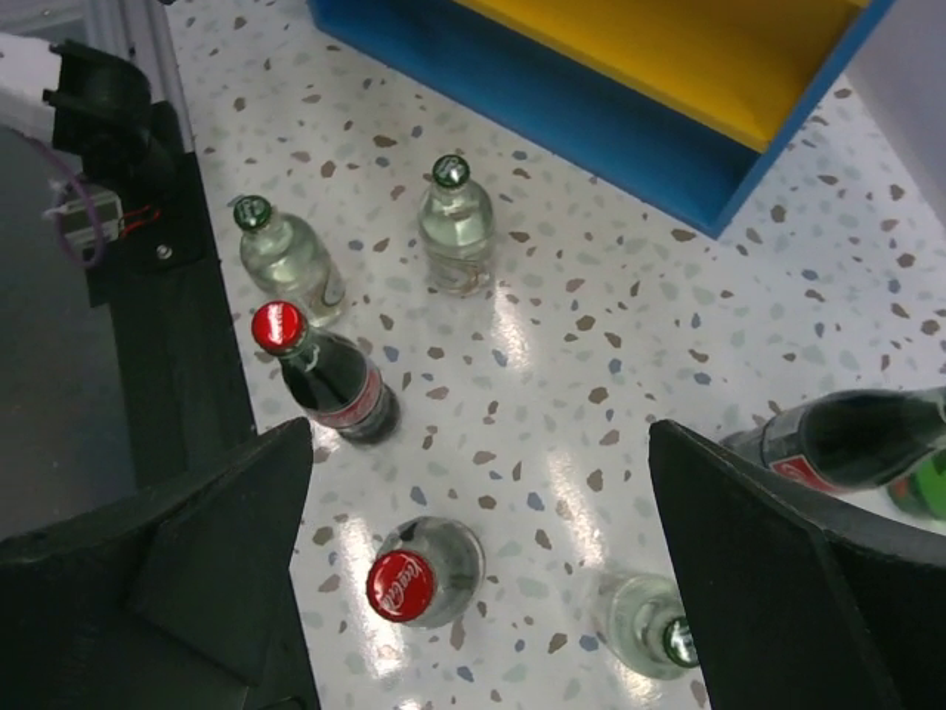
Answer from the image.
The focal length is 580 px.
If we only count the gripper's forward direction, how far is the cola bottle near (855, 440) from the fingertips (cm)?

9.0 centimeters.

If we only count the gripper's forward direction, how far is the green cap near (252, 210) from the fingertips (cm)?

25.9 centimeters.

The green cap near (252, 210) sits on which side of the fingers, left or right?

Left.

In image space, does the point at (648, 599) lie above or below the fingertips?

Below.

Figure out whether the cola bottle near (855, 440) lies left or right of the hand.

Right.

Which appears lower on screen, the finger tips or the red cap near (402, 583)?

The red cap near (402, 583).

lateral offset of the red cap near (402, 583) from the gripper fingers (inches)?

1.2 inches to the left.

